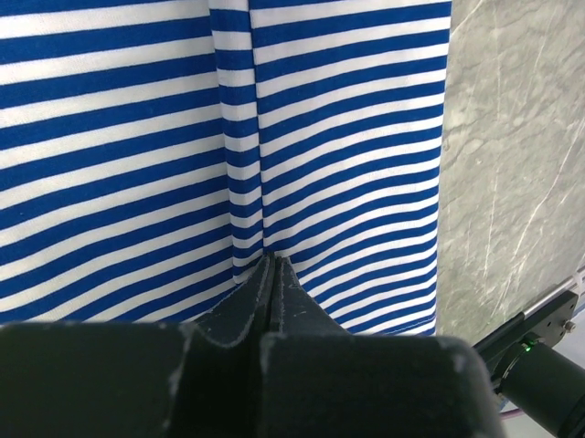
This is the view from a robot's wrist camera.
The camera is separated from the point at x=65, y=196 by 107 millimeters.
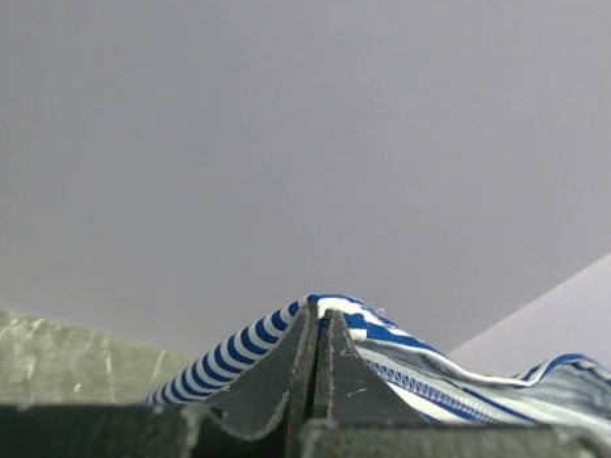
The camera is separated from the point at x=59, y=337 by 686 millimeters.
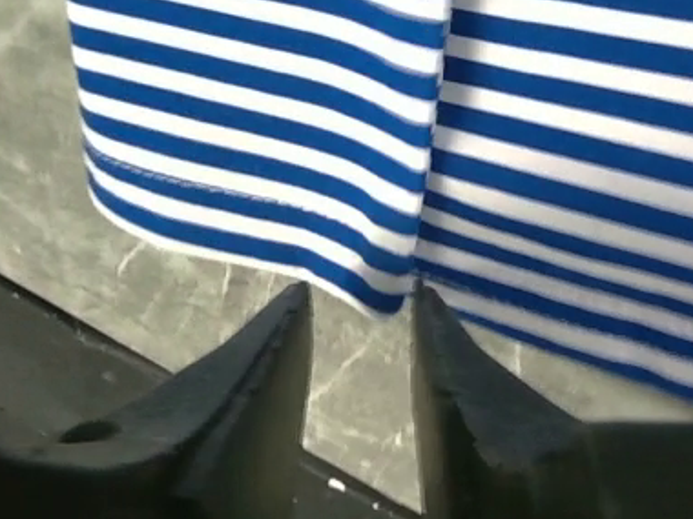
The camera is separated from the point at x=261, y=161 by 169 millimeters.
